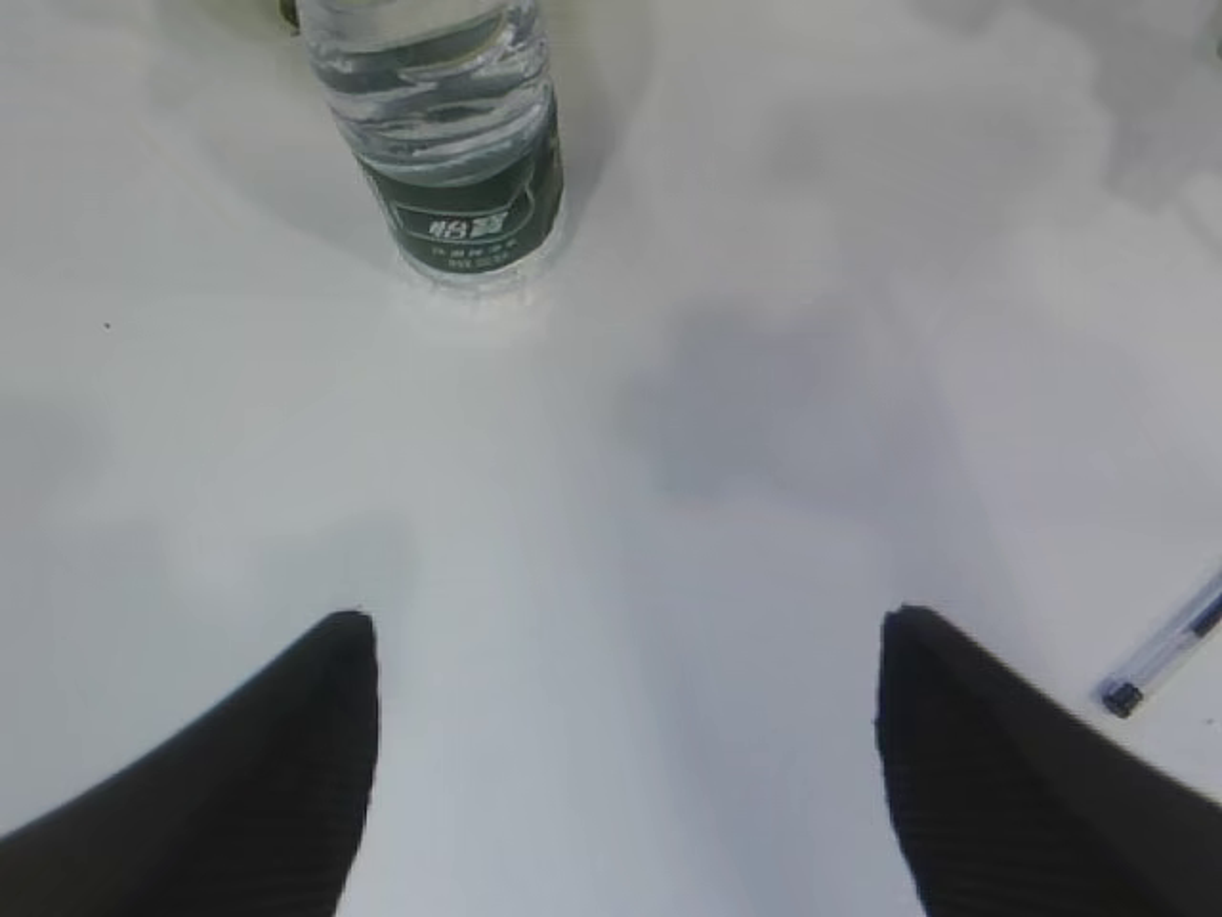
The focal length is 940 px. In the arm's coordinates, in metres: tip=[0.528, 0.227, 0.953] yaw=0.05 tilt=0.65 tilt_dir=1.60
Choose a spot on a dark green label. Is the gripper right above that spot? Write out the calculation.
Dark green label: at (464, 228)
Spot straight below the gripper: (611, 691)
Offset right in the picture ≈ -0.046 m
Offset up in the picture ≈ 0.130 m
Picture right, in the arm's axes = (cos(yaw), sin(yaw)) = (cos(0.05), sin(0.05)) = (0.999, 0.050)
Picture up, in the arm's axes = (-sin(yaw), cos(yaw)) = (-0.050, 0.999)
Move = offset right × picture right + offset up × picture up = -0.046 × (0.999, 0.050) + 0.130 × (-0.050, 0.999) = (-0.052, 0.128) m
New position = tip + move = (0.528, 0.227) + (-0.052, 0.128) = (0.476, 0.355) m
Distance to move = √((-0.052)² + 0.128²) = 0.138 m
Lined up (within 0.02 m)? 0.138 ≥ 0.02, so no
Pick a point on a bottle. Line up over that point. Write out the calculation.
Bottle: at (434, 85)
Spot straight below the gripper: (611, 691)
Offset right in the picture ≈ -0.045 m
Offset up in the picture ≈ 0.138 m
Picture right, in the arm's axes = (cos(yaw), sin(yaw)) = (cos(0.05), sin(0.05)) = (0.999, 0.050)
Picture up, in the arm's axes = (-sin(yaw), cos(yaw)) = (-0.050, 0.999)
Move = offset right × picture right + offset up × picture up = -0.045 × (0.999, 0.050) + 0.138 × (-0.050, 0.999) = (-0.052, 0.136) m
New position = tip + move = (0.528, 0.227) + (-0.052, 0.136) = (0.476, 0.363) m
Distance to move = √((-0.052)² + 0.136²) = 0.146 m
Lined up before the move (within 0.02 m)? 0.146 ≥ 0.02, so no
